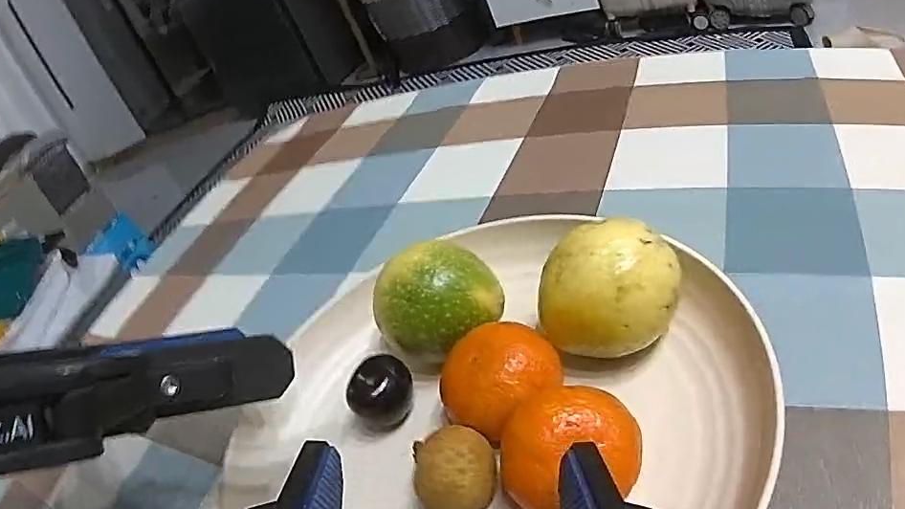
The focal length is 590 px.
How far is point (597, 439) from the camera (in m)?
0.158
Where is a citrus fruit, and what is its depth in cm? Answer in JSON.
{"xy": [434, 288], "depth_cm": 21.7}
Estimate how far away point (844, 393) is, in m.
0.171
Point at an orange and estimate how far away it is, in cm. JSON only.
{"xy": [562, 418], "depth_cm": 16.2}
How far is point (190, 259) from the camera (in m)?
0.432
